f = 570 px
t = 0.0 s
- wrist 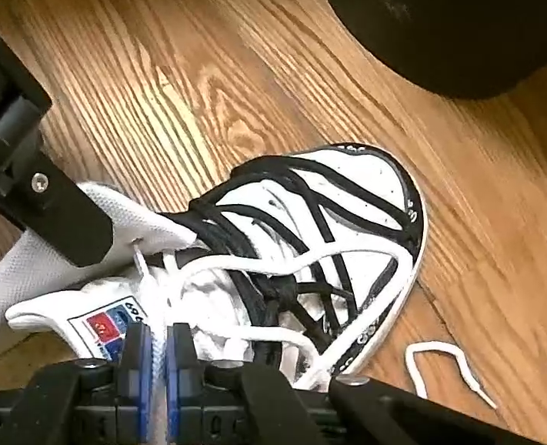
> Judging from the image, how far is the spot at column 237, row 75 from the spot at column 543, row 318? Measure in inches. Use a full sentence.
The straight-line distance between the spot at column 237, row 75 and the spot at column 543, row 318 is 9.8 inches.
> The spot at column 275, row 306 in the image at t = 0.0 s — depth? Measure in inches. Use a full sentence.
Relative to the camera, the spot at column 275, row 306 in the image at t = 0.0 s sits at a depth of 7.9 inches.
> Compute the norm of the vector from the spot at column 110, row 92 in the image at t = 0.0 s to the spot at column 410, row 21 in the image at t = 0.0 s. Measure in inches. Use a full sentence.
Measured in 3D, the distance from the spot at column 110, row 92 in the image at t = 0.0 s to the spot at column 410, row 21 in the image at t = 0.0 s is 7.3 inches.
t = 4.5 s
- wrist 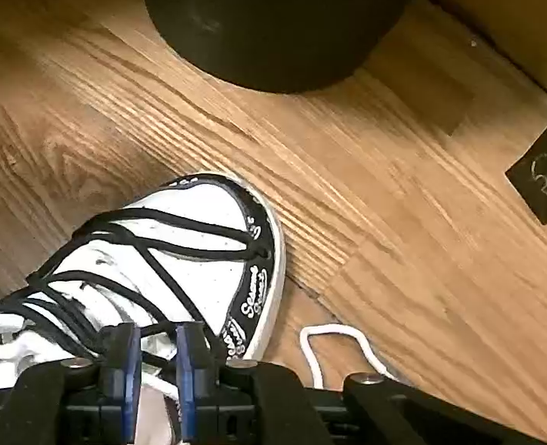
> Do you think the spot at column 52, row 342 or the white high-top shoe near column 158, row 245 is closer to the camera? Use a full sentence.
Depth-wise, of the spot at column 52, row 342 and the white high-top shoe near column 158, row 245, the nearer is the spot at column 52, row 342.
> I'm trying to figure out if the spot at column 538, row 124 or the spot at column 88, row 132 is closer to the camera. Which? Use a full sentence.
Measured from the camera, the closer of the spot at column 538, row 124 and the spot at column 88, row 132 is the spot at column 88, row 132.
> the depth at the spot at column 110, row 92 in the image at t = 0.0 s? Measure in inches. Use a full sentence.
The spot at column 110, row 92 in the image at t = 0.0 s sits 12.0 inches from the camera.
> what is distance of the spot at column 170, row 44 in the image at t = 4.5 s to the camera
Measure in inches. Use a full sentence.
The spot at column 170, row 44 in the image at t = 4.5 s is at a depth of 15.2 inches.
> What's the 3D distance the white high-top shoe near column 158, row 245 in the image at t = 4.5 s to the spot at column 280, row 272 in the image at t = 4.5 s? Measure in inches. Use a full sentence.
The distance from the white high-top shoe near column 158, row 245 in the image at t = 4.5 s to the spot at column 280, row 272 in the image at t = 4.5 s is 2.7 inches.
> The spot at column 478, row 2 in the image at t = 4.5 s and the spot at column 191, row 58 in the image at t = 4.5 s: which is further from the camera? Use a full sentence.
Of the spot at column 478, row 2 in the image at t = 4.5 s and the spot at column 191, row 58 in the image at t = 4.5 s, the more remote from the camera is the spot at column 478, row 2 in the image at t = 4.5 s.
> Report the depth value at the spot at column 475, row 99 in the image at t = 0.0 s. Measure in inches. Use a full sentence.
As far as I can tell, the spot at column 475, row 99 in the image at t = 0.0 s is 15.4 inches from the camera.
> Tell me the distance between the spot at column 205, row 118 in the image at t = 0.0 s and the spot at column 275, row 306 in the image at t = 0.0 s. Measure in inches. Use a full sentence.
The actual distance between the spot at column 205, row 118 in the image at t = 0.0 s and the spot at column 275, row 306 in the image at t = 0.0 s is close to 6.0 inches.
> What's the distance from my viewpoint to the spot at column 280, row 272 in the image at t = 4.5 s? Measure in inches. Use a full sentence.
The spot at column 280, row 272 in the image at t = 4.5 s appears at a camera distance of 11.5 inches.
